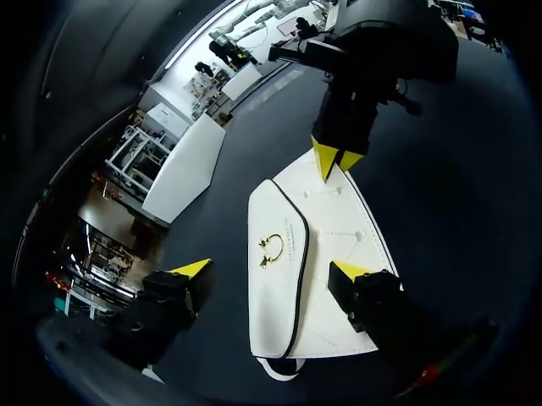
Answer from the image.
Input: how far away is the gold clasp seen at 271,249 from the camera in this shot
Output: Roughly 175 mm from the viewpoint.
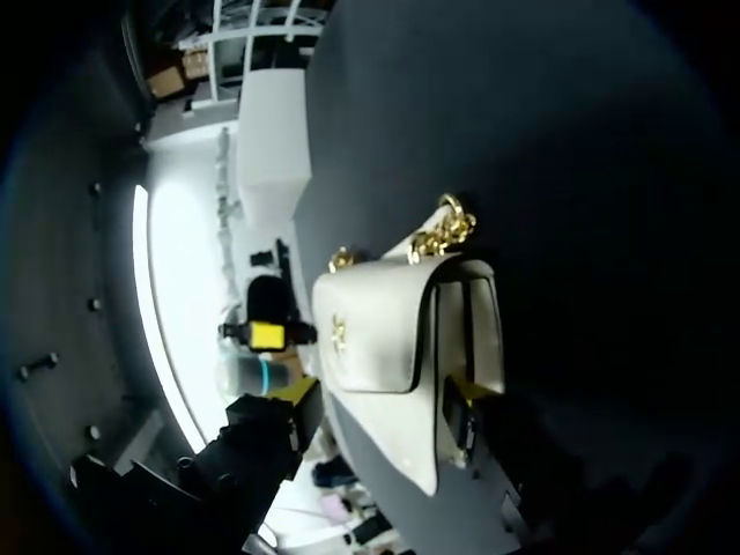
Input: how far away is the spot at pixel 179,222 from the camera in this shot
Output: Roughly 2100 mm from the viewpoint.
